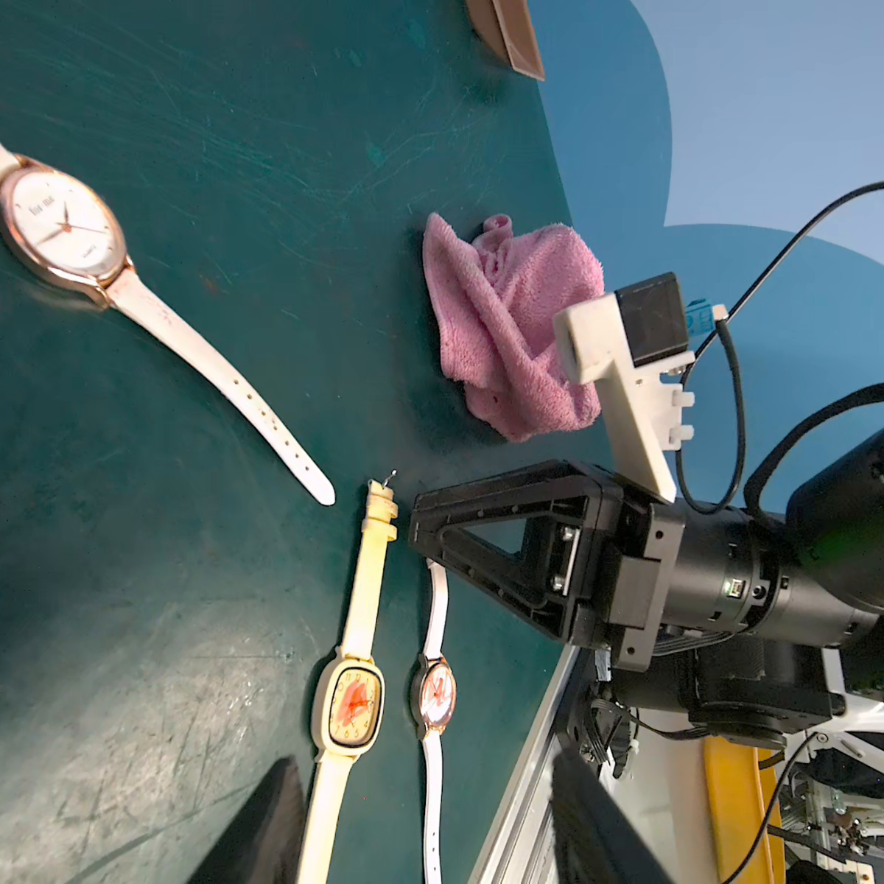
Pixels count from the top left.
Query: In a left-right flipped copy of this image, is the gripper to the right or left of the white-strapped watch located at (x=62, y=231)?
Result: left
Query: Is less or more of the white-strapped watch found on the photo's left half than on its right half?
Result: more
